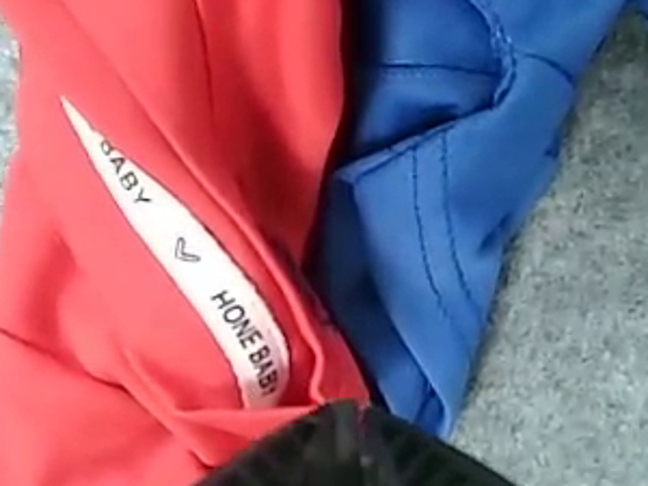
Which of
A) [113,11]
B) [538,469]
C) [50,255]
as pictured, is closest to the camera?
[113,11]

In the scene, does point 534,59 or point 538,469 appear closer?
point 534,59

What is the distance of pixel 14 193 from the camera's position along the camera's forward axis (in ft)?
0.612

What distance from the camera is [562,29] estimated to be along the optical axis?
0.547ft

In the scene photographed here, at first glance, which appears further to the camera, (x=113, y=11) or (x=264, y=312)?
(x=264, y=312)

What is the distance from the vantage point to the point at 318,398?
0.160 metres

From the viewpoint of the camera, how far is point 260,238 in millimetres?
155

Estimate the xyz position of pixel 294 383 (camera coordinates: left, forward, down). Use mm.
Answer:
(5, 175, 25)

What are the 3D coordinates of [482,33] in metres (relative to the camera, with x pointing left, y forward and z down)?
(-0.028, 0.172, -0.037)

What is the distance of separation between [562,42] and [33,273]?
0.105 meters

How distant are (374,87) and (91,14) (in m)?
0.055

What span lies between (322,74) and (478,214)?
0.041 m

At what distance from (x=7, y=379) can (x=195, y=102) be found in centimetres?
7.4

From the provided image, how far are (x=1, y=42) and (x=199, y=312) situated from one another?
0.325 feet

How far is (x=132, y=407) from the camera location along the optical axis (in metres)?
0.196

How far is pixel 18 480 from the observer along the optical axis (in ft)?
0.653

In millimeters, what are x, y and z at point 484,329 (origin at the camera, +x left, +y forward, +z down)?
(-37, 220, 20)

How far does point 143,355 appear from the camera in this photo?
0.547ft

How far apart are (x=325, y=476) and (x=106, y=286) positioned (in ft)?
0.210

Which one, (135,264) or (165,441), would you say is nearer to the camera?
(135,264)

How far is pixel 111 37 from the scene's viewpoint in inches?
5.60

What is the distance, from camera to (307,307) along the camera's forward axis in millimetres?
161

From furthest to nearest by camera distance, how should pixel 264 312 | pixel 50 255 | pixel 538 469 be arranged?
pixel 538 469
pixel 50 255
pixel 264 312
